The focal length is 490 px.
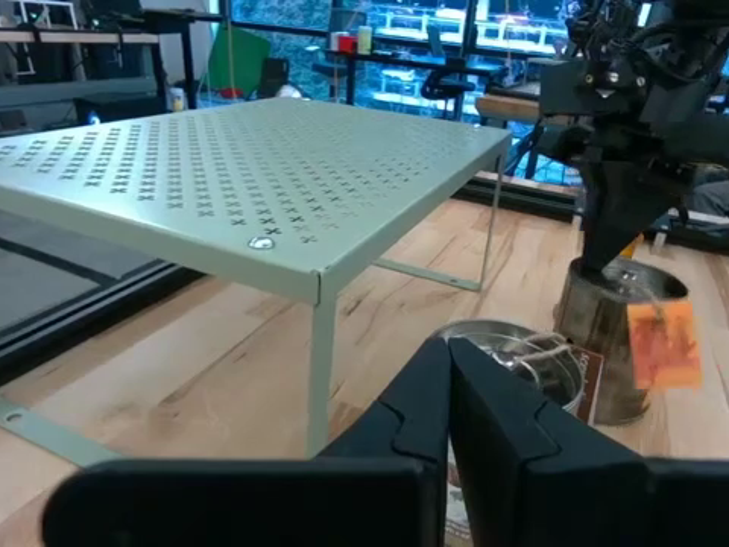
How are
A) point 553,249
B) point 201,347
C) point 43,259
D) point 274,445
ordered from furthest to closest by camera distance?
point 43,259 > point 553,249 > point 201,347 > point 274,445

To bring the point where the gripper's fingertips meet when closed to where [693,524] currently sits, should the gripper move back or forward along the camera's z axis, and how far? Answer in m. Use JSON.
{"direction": "back", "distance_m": 0.074}

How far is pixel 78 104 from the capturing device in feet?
9.46

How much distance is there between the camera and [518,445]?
6.0 cm

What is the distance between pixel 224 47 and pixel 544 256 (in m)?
3.42

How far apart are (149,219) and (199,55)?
3827 mm

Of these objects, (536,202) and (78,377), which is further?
(536,202)

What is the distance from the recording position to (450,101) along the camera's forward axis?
3.40 meters

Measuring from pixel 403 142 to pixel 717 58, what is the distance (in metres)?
0.20

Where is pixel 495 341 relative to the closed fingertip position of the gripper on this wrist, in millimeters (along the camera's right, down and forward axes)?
(48, 14, 137)

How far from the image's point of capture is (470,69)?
3.15 m

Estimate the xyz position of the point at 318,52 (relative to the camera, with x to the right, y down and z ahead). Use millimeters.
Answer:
(-327, -1594, 3587)

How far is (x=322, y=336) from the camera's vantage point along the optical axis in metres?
0.17

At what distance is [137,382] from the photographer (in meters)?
0.33

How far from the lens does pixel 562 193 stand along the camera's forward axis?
725 mm

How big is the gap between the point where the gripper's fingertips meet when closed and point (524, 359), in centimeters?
13.7

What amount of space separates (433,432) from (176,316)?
0.38 metres

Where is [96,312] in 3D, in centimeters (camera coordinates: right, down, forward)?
(-19.9, 2.9, 38.2)

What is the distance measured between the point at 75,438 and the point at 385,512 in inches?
12.20

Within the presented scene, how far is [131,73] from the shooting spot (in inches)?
123.26

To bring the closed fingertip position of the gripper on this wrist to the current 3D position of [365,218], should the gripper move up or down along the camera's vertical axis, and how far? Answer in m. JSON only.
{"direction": "up", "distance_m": 0.043}

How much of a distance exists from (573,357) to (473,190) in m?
0.53

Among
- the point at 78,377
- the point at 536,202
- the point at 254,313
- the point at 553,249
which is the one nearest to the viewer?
the point at 78,377

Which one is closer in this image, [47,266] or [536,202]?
[536,202]

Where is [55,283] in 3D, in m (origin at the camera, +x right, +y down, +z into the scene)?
(-1.254, 0.041, 2.097)

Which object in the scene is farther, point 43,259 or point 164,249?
point 43,259

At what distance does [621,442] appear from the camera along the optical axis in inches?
11.83
